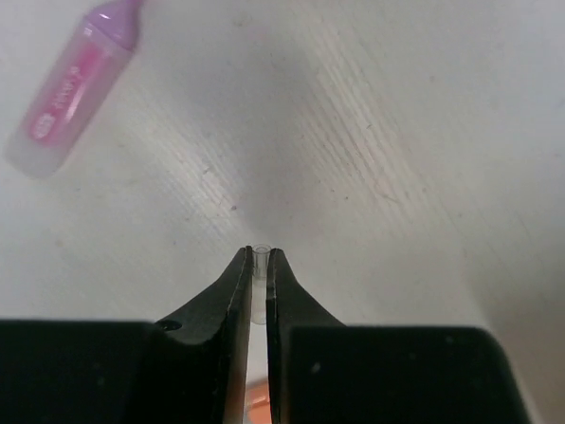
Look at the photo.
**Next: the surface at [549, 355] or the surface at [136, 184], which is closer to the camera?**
the surface at [136, 184]

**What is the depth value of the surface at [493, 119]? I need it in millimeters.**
182 mm

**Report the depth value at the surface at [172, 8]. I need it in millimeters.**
165 mm

